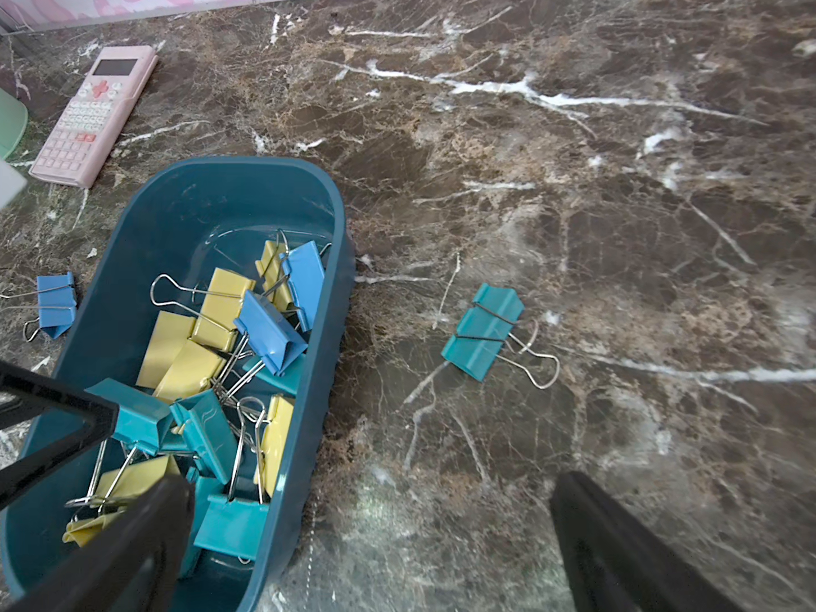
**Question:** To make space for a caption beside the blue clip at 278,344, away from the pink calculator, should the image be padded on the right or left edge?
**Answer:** right

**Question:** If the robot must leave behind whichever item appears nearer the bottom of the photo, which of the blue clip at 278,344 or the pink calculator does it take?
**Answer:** the pink calculator

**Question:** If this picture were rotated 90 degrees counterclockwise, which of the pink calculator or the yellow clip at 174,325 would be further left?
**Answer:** the pink calculator

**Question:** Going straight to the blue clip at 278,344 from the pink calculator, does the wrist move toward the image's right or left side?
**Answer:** right

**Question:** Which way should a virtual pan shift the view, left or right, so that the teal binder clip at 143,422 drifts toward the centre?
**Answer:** left

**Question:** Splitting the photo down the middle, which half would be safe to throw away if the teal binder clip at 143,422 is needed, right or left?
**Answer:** right

